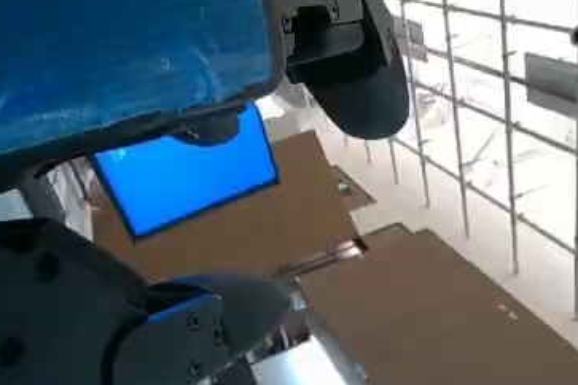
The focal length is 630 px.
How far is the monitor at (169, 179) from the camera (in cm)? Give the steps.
Physical size ≈ 36.8 cm
Edge pixels: (111, 198), (269, 147)
Size in the image = sqrt((269 - 111)^2 + (198 - 147)^2) = 166 px
Distance = focal length * physical size / size in the image = 630 * 36.8 / 166 = 139.7 cm
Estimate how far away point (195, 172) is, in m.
1.376
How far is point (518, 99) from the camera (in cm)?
381.4
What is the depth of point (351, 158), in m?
5.770
